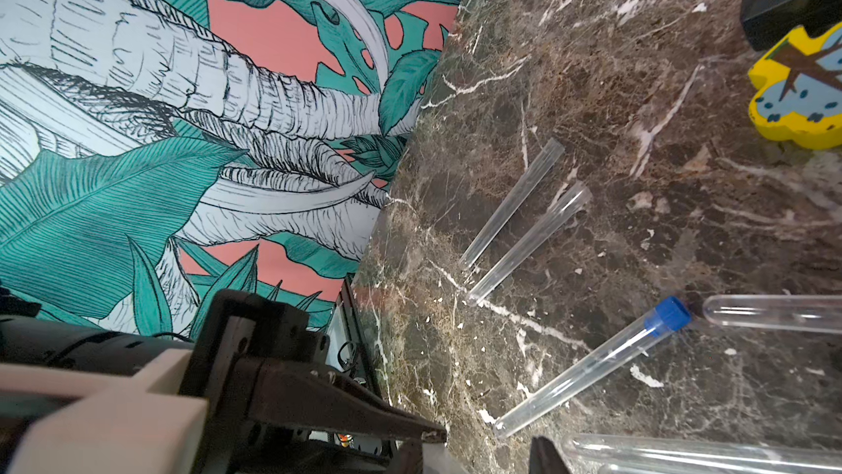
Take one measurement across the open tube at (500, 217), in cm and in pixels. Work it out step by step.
True size ≈ 15.3 cm
Edges: (461, 267), (559, 142)
Size in the image = sqrt((559 - 461)^2 + (267 - 142)^2) = 159 px
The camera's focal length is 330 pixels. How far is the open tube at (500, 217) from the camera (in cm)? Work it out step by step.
Depth = focal length * true size / size in the image = 330 * 15.3 / 159 = 31.8 cm
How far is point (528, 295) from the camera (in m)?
0.277
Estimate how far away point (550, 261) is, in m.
0.266
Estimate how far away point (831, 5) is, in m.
0.151
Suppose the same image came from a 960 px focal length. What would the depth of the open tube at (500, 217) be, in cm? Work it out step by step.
Depth = focal length * true size / size in the image = 960 * 15.3 / 159 = 92.4 cm
